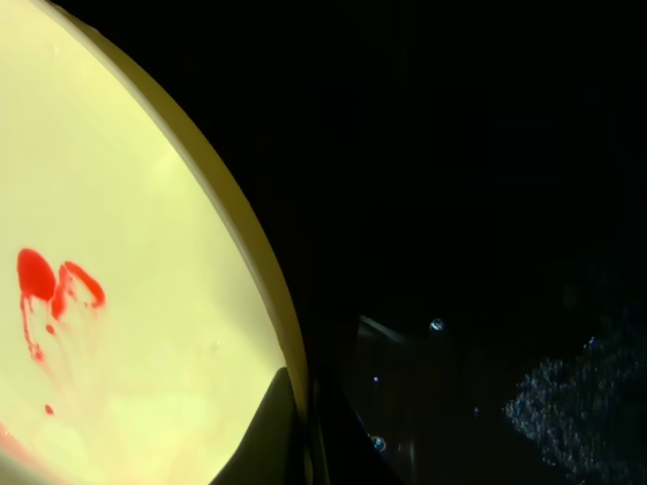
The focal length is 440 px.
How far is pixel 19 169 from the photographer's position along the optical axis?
0.11 metres

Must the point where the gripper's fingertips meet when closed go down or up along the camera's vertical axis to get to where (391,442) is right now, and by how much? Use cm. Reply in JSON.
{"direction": "down", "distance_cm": 2.5}

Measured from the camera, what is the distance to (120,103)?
0.10 meters

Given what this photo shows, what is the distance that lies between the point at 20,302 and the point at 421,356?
0.12m

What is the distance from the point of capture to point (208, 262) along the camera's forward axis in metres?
0.10

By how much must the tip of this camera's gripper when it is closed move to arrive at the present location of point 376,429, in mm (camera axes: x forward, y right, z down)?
(36, 23, 21)

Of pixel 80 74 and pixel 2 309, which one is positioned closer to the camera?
pixel 80 74

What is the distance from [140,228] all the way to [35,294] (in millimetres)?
49

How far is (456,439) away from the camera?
127 millimetres

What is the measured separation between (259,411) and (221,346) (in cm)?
3.8

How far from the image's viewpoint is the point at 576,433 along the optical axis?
11.9cm

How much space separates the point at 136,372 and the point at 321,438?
0.08 m

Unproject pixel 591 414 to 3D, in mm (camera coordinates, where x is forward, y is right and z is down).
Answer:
(117, 69, 44)

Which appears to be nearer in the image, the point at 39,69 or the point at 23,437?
the point at 39,69

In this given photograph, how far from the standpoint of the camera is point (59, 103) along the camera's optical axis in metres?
0.10

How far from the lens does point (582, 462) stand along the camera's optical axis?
12.1 cm

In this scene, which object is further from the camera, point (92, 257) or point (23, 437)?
point (23, 437)

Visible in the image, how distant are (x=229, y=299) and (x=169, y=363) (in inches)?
1.21

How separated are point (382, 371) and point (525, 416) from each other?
0.129ft

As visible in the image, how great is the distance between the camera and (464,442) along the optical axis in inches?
4.99

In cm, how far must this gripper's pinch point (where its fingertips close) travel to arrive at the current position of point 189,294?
3.6

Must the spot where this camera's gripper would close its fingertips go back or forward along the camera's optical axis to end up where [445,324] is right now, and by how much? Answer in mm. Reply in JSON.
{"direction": "forward", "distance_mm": 23}

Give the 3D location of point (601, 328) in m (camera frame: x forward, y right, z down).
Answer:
(0.111, 0.067, 0.021)

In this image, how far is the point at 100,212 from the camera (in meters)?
0.11

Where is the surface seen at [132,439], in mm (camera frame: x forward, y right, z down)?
(130, -59, 61)
